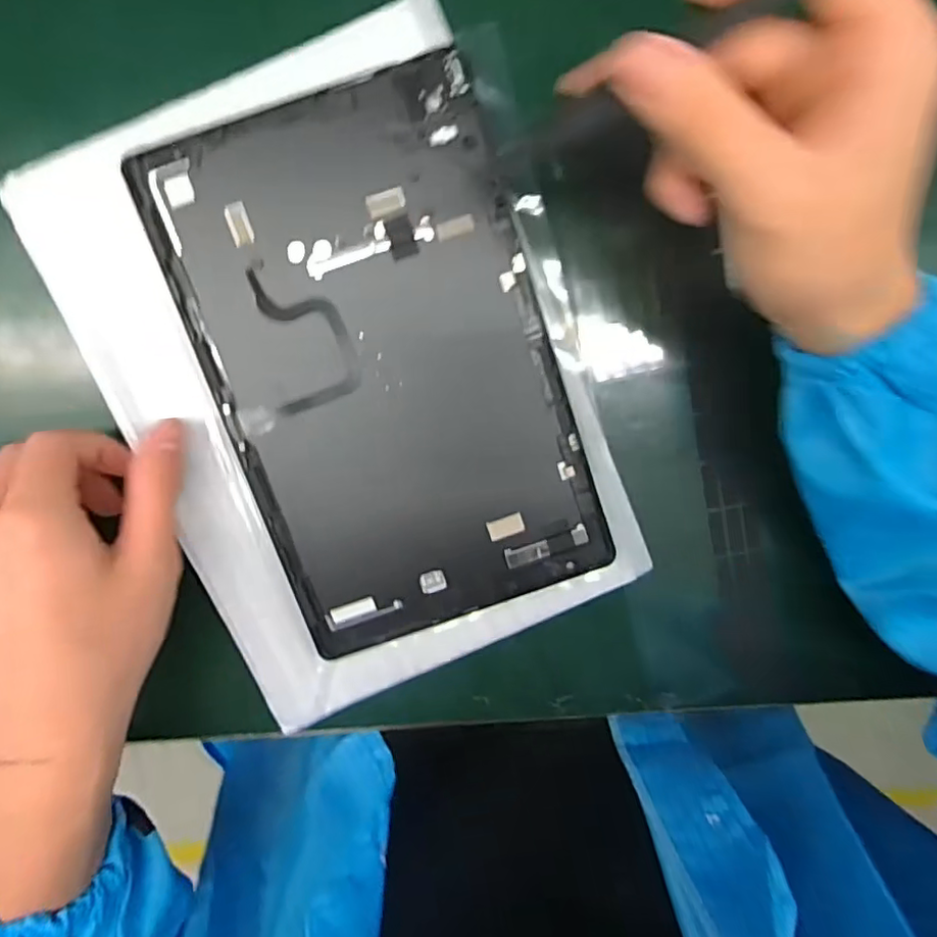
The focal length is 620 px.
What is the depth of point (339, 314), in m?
0.281
